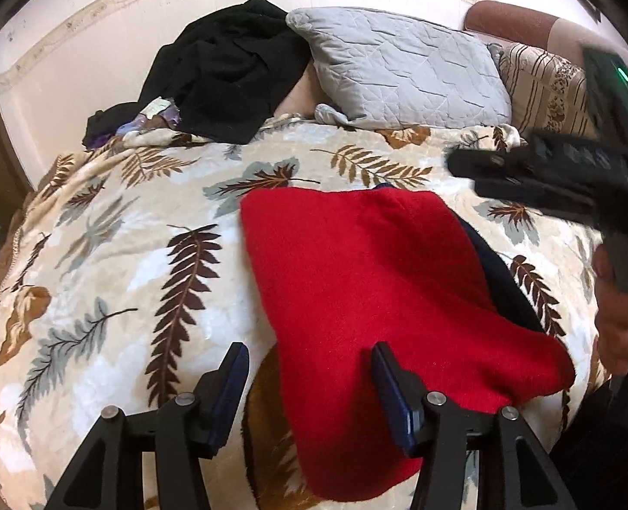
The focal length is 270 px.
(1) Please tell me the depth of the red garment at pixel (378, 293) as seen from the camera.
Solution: around 6.4 inches
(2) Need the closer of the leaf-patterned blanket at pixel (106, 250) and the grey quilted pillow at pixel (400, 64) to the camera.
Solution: the leaf-patterned blanket
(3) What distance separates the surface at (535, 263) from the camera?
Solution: around 10.1 inches
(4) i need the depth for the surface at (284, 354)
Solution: around 5.5 inches
